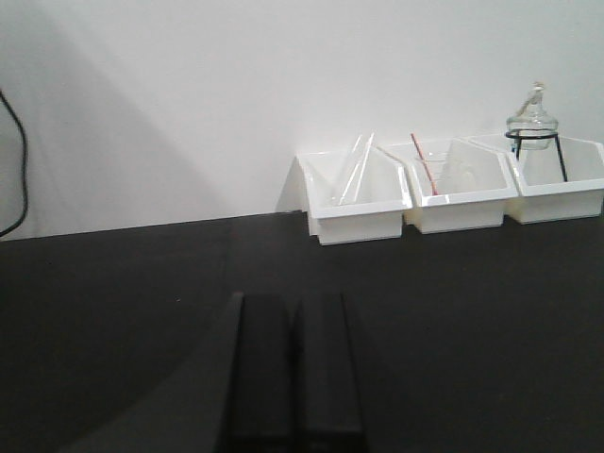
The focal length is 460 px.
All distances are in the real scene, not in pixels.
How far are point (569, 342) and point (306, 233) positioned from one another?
1.377 feet

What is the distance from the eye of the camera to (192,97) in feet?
2.75

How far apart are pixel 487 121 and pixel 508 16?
18.6 centimetres

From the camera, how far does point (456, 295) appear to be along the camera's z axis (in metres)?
0.53

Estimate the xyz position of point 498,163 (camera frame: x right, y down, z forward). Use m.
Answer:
(0.318, -0.065, 0.720)

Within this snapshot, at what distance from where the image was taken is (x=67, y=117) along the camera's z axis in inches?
32.55

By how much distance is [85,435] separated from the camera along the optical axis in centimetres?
36.9

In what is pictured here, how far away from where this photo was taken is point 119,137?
0.84 m

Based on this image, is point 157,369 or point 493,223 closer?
point 157,369

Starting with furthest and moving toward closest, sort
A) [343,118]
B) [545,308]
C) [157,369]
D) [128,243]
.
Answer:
1. [343,118]
2. [128,243]
3. [545,308]
4. [157,369]

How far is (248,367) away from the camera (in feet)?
0.29

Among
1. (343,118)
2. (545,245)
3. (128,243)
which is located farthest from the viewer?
(343,118)

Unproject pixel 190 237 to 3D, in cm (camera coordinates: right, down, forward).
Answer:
(-17.6, 5.5, 80.8)

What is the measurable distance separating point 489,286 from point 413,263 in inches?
4.06

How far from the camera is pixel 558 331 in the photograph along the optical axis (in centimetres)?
44.8

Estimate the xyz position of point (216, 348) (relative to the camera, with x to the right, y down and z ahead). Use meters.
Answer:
(-0.015, 0.028, 0.090)

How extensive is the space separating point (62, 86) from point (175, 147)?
0.21 m

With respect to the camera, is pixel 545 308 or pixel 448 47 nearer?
pixel 545 308

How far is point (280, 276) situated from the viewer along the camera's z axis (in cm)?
62.6

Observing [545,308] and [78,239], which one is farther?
[78,239]

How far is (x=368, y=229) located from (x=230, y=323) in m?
0.62

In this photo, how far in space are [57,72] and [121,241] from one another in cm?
31.0

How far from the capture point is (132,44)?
804 mm
